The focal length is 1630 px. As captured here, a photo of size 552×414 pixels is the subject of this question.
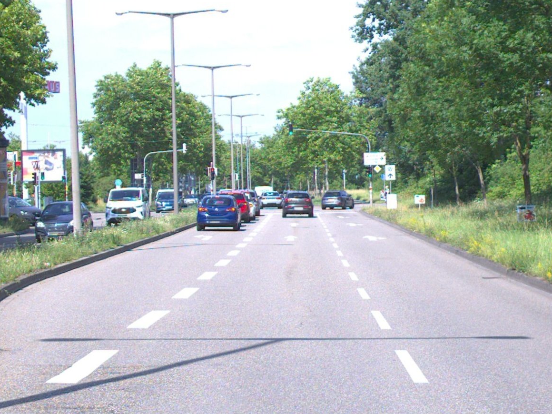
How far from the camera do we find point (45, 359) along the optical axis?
609 inches

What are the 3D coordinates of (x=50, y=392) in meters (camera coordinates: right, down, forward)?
(-1.77, 1.45, 12.84)

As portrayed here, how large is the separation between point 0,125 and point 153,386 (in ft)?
206

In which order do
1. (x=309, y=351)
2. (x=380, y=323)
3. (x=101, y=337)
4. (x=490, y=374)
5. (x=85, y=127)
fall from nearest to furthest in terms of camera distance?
(x=490, y=374)
(x=309, y=351)
(x=101, y=337)
(x=380, y=323)
(x=85, y=127)

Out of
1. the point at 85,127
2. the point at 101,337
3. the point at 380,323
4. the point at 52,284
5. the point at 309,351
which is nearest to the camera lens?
the point at 309,351

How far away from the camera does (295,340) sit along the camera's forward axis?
17.6 meters

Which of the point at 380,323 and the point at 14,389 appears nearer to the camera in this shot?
the point at 14,389

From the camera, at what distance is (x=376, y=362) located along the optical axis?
15.2m

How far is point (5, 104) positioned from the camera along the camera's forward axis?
72.7 metres

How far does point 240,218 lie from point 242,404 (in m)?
54.3

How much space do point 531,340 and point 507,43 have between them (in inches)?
1056

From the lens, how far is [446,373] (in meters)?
14.3

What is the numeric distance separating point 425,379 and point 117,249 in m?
28.3

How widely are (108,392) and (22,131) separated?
60.9m

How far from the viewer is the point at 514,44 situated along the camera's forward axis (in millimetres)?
43753

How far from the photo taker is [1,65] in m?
57.1

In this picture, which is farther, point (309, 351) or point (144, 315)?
point (144, 315)

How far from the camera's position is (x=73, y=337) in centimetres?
1793

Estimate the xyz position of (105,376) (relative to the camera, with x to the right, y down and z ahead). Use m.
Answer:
(-1.47, 1.45, 14.08)

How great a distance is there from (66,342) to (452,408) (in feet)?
21.1

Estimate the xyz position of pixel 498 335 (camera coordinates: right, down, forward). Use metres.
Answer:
(2.55, 1.46, 18.60)

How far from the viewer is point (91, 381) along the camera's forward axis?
1361cm

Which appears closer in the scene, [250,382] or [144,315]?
[250,382]
